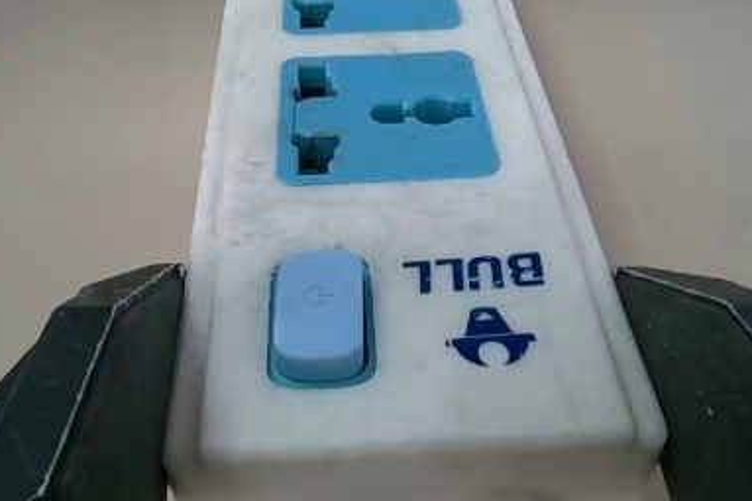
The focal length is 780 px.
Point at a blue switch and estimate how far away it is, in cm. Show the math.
Pixel: (321, 287)
Opposite edges: (271, 319), (370, 319)
Apparent size = 370 - 271 = 99 px
True size ≈ 1.1 cm
Distance from the camera = focal length * true size / apparent size = 780 * 1.1 / 99 = 8.7 cm
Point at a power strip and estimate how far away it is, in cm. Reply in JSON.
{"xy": [413, 376], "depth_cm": 8.5}
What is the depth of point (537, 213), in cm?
10.2
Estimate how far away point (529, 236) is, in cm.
9.9
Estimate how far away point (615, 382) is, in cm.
8.4
